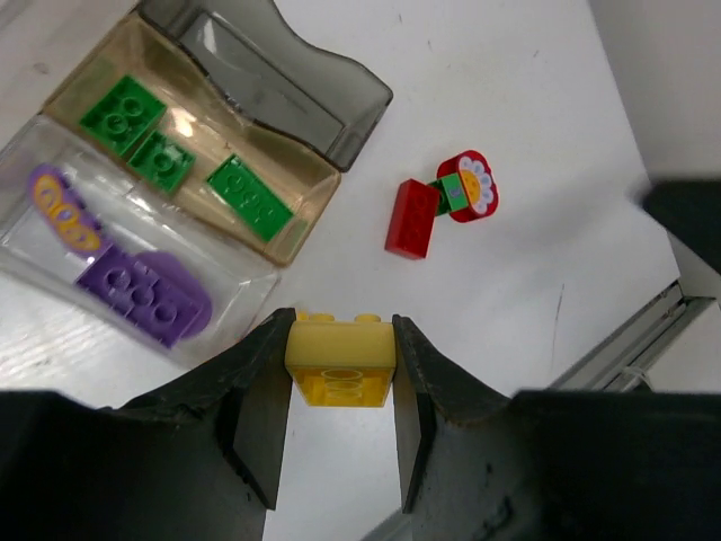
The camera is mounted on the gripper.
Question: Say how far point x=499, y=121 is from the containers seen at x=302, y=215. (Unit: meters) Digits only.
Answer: 0.263

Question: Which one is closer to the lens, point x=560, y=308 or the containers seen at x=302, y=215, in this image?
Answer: containers seen at x=302, y=215

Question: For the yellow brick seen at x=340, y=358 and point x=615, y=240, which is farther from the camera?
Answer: point x=615, y=240

